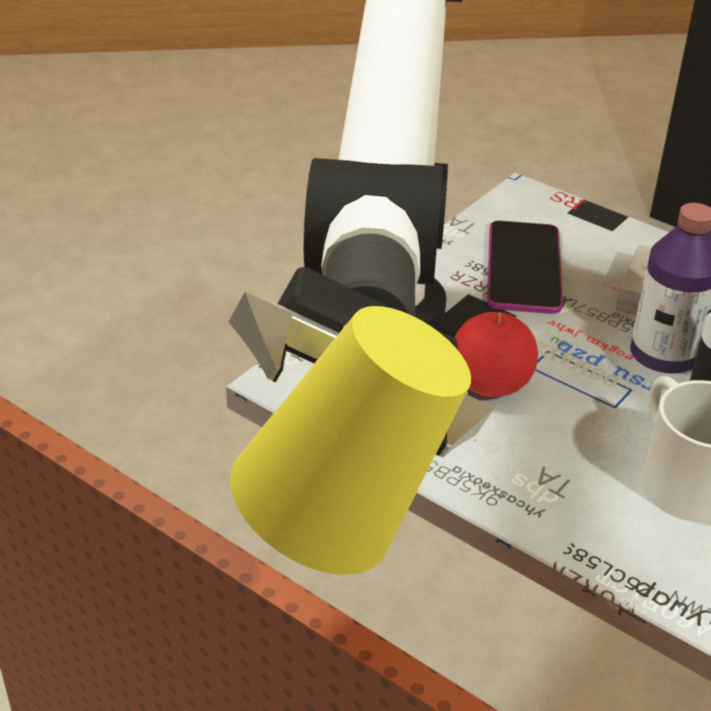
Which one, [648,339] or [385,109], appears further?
[648,339]

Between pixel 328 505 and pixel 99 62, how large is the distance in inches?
126.92

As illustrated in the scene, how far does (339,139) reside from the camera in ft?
10.689

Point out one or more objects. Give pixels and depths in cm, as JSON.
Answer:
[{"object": "bottle", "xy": [675, 295], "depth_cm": 109.7}, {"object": "mug", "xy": [677, 454], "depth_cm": 97.2}]

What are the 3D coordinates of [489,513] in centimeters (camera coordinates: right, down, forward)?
(11.0, 13.0, 100.5)

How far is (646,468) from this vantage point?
1.022m

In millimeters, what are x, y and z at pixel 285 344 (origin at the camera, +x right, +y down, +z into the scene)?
(-36, -6, 626)

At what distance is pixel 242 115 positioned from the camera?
334.9cm

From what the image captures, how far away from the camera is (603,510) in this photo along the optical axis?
3.315 ft

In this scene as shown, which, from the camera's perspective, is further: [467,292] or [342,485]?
[467,292]

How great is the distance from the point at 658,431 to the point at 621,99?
2666mm

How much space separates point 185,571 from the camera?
73.8cm

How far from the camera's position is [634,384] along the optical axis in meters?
1.138

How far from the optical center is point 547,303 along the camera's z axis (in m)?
1.219

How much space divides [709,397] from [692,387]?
0.060 feet

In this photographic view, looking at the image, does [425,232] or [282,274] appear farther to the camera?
[282,274]

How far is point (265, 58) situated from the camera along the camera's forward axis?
362.6 centimetres

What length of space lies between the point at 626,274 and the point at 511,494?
0.319 metres
